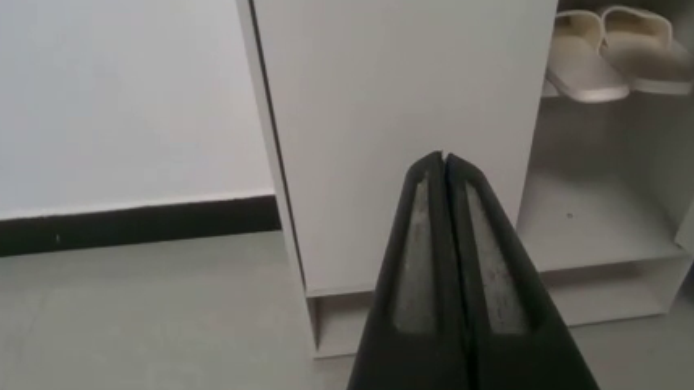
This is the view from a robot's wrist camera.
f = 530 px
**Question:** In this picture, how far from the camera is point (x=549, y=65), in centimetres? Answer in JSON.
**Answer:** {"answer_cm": 55.5}

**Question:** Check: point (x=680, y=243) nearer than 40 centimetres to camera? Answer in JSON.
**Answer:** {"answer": false}

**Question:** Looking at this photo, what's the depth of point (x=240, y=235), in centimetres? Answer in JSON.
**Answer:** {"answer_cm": 90.3}

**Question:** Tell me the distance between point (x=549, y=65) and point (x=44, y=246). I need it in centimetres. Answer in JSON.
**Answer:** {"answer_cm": 80.7}

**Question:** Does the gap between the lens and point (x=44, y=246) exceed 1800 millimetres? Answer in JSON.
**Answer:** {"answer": false}

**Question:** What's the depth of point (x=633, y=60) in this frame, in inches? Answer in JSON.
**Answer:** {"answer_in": 21.8}

